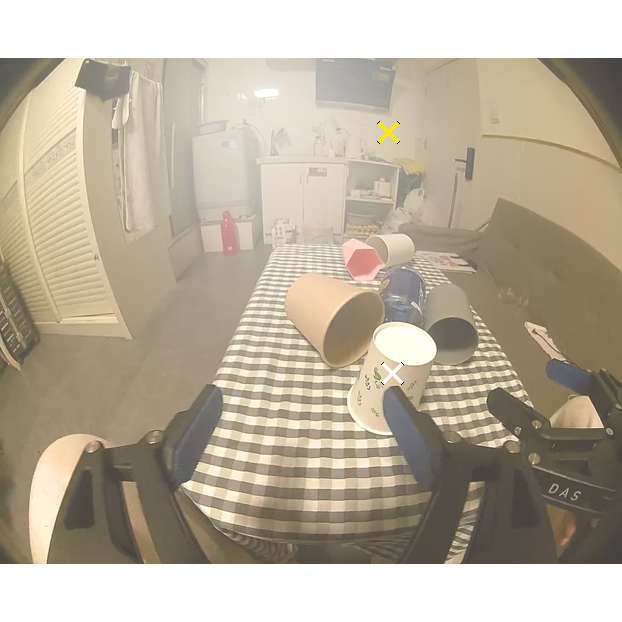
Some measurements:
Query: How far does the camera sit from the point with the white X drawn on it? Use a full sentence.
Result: The distance from the camera to the point with the white X drawn on it is 16.1 centimetres.
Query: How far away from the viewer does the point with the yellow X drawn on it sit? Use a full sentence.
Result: The camera's distance to the point with the yellow X drawn on it comes out to 170.7 centimetres.
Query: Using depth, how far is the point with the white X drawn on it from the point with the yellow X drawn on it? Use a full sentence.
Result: A string stretched from the point with the white X drawn on it to the point with the yellow X drawn on it would measure 262.9 centimetres.
